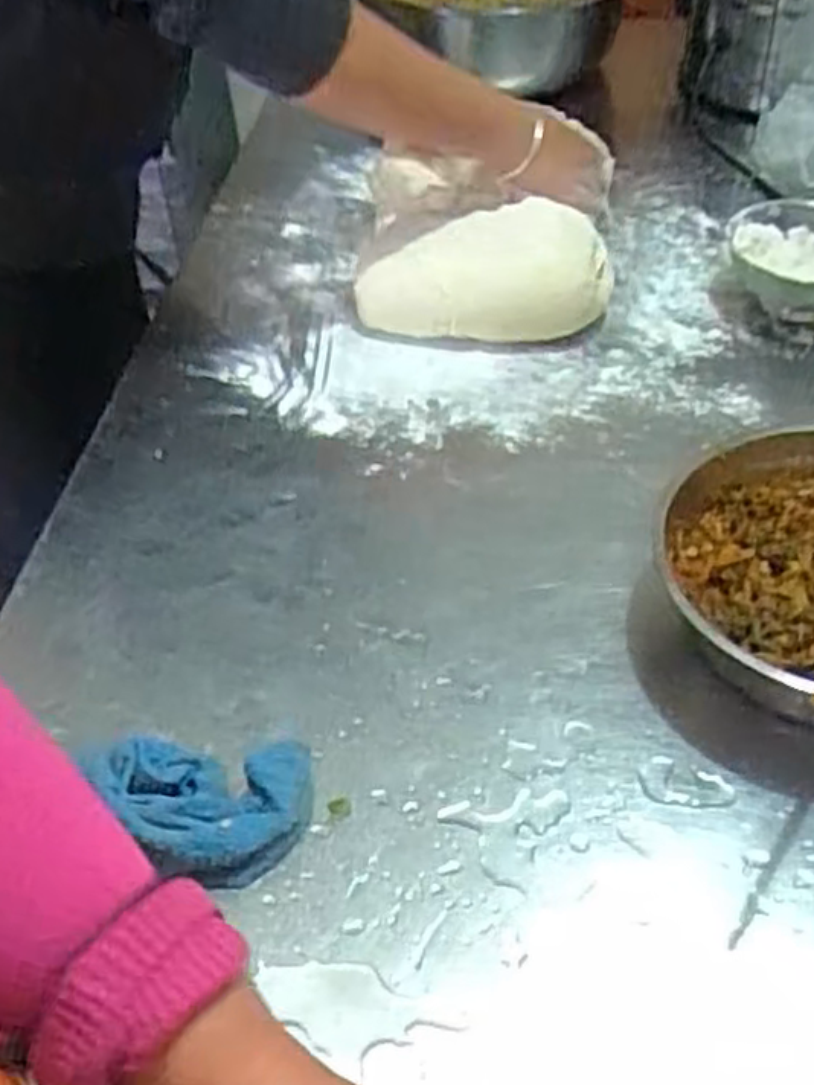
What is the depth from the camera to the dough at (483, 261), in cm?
96.3
